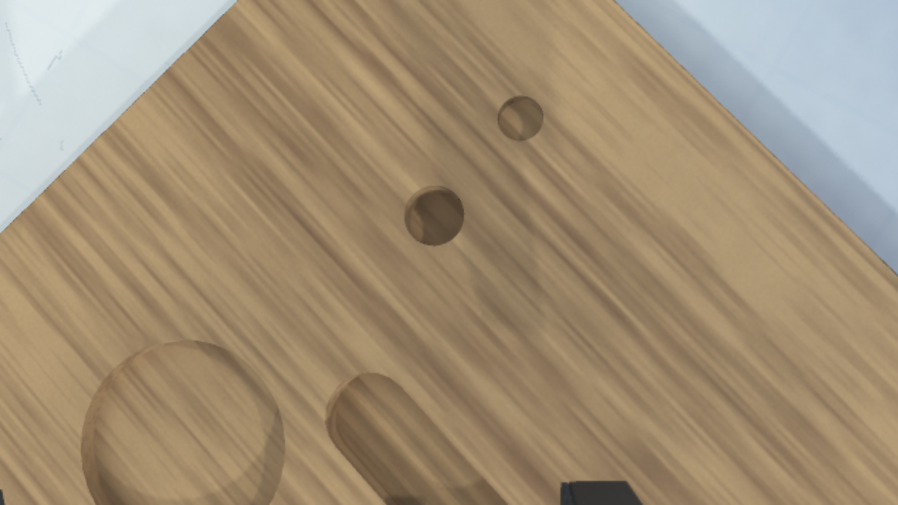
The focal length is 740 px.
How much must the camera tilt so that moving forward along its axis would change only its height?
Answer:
9°
